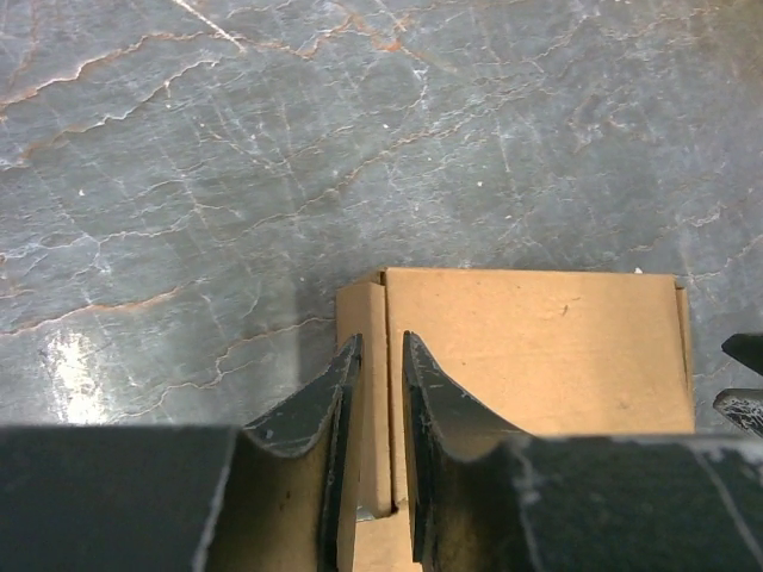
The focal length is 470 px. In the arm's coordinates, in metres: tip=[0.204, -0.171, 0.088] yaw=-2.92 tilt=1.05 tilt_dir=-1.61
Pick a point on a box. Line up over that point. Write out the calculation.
Box: pixel (565, 352)
Going straight down, the gripper lands at: (315, 348)
Gap right in the image ~ 0.102 m
Gap up in the image ~ -0.002 m
Image right, in the arm's axes = (cos(yaw), sin(yaw)) = (cos(-2.92), sin(-2.92)) = (-0.976, -0.220)
Image up, in the arm's axes = (-sin(yaw), cos(yaw)) = (0.220, -0.976)
Move = gap right * image right + gap up * image up = 0.102 * (-0.976, -0.220) + (-0.002) * (0.220, -0.976) = (-0.100, -0.020) m
New position = tip + move = (0.204, -0.171) + (-0.100, -0.020) = (0.104, -0.191) m
Length of the move = sqrt((-0.100)**2 + (-0.020)**2) = 0.102 m
Lined up to begin with (within 0.02 m)? 0.102 >= 0.02, so no
